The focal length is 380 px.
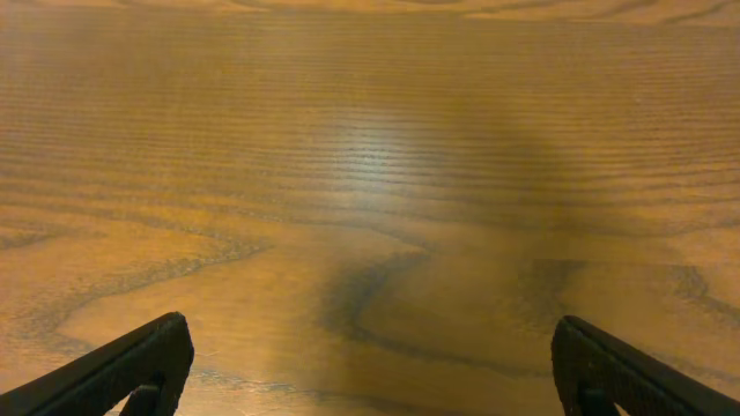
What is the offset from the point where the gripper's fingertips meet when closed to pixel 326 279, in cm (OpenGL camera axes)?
(-1.9, 0.0, -8.6)

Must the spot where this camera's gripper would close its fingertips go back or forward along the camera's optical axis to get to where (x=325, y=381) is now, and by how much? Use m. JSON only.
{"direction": "forward", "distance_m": 0.066}

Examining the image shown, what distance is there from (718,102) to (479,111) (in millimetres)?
149

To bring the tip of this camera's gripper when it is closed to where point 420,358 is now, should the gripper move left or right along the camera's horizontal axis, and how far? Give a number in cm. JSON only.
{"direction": "right", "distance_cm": 2.4}

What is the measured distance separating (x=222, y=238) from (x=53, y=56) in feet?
0.62

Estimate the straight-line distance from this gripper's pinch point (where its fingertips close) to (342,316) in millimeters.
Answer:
81

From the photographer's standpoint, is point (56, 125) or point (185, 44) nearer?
point (56, 125)

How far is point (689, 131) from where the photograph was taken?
22.0cm

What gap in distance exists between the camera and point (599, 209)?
0.20 meters

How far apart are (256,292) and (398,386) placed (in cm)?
7.8

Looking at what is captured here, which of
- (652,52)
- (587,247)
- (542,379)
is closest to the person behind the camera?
(542,379)

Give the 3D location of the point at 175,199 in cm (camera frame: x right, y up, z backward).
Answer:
(-10.3, 0.4, -20.1)

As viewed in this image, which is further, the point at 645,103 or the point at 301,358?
the point at 645,103

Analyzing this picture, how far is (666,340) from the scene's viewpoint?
0.551 feet

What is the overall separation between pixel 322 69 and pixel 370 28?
0.167 feet

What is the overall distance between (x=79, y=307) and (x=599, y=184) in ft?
0.89

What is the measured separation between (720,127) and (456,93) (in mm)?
157

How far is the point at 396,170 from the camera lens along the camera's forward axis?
0.21 m

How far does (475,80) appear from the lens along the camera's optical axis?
0.782ft

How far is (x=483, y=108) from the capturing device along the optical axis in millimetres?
228

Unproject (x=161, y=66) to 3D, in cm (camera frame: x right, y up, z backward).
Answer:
(-13.5, 9.2, -24.5)

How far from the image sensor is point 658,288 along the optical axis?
17.8 centimetres

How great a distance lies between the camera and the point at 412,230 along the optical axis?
7.58 inches

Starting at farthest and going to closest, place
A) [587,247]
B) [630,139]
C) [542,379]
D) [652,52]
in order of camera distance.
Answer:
[652,52]
[630,139]
[587,247]
[542,379]

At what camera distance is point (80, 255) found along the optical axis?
7.35 inches

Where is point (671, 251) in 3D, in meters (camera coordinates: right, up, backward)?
(0.153, -0.023, -0.187)

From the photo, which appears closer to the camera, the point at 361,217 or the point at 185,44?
the point at 361,217
